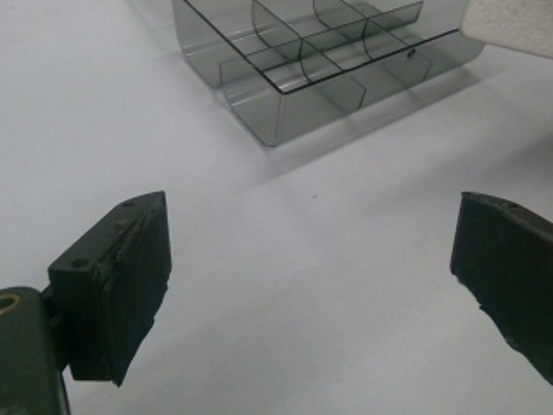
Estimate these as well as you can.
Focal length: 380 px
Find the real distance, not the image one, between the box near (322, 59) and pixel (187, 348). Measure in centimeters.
20.4 cm.

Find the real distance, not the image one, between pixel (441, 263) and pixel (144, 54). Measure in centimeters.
23.4 cm.

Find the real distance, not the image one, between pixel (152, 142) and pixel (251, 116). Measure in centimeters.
5.8 cm.

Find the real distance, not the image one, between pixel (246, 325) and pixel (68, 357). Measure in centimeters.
9.5 cm.

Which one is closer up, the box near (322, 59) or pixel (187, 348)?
Pixel (187, 348).

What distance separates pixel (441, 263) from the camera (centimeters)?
18.1 cm.

